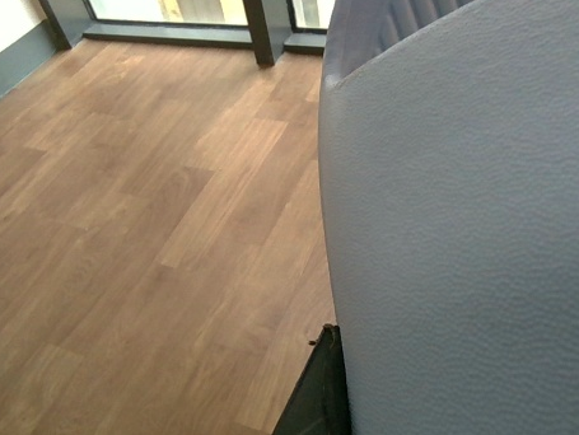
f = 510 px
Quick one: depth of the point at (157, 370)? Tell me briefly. Estimated at 85.1 cm.
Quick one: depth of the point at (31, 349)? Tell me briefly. Estimated at 94.1 cm.
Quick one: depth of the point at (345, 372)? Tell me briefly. Estimated at 7.9 cm.
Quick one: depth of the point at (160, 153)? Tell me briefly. Estimated at 129.6 cm.
